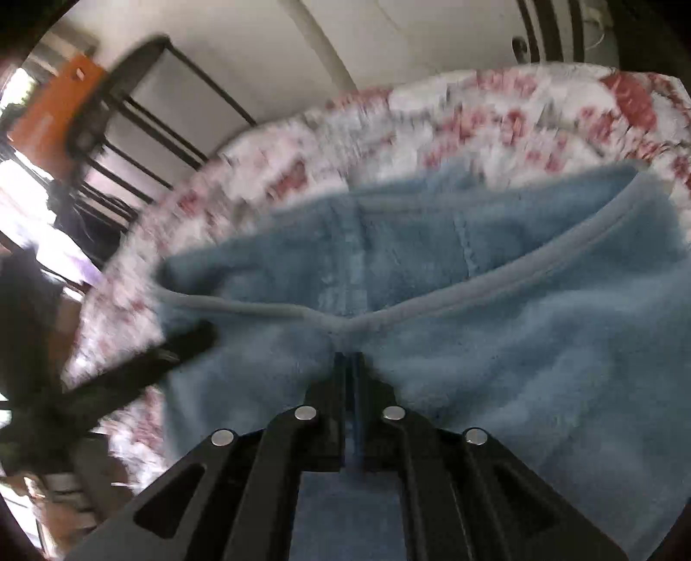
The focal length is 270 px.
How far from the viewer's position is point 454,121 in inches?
5.27

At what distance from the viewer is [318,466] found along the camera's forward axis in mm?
67

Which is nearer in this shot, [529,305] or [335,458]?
[335,458]

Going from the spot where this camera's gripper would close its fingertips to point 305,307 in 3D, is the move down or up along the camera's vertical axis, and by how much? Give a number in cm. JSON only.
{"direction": "up", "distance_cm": 2.9}

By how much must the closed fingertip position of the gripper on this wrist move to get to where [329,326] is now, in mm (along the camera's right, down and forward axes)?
(-10, -20, 1)

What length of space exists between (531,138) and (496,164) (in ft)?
0.107

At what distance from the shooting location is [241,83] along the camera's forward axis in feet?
1.582

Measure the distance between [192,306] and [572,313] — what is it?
0.201 metres

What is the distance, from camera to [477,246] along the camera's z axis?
111mm

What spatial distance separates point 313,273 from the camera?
14.2 cm

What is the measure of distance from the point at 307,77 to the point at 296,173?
0.503 meters

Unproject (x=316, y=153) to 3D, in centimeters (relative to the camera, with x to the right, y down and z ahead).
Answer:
(-2.6, -12.1, 20.5)

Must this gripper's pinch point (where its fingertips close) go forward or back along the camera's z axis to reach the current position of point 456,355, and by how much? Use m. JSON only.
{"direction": "back", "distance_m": 0.027}

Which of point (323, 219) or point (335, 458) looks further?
point (323, 219)

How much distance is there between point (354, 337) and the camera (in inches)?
4.90

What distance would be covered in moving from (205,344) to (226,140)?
0.757 meters

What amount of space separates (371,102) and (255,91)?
1.761ft

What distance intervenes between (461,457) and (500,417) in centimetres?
3.4

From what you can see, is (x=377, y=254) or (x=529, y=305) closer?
(x=529, y=305)

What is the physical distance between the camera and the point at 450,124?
135mm

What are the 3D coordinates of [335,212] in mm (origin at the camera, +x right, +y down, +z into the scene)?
(-6, -43, 137)

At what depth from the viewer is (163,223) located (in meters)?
0.301

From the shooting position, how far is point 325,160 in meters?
0.197

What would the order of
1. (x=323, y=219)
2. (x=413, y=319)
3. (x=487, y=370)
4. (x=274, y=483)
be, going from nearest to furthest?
(x=274, y=483), (x=487, y=370), (x=413, y=319), (x=323, y=219)

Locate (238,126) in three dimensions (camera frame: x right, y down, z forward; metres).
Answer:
(-0.310, -0.478, 0.601)

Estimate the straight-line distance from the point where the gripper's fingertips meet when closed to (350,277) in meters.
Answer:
0.045

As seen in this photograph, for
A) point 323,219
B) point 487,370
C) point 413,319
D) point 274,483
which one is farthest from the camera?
point 323,219
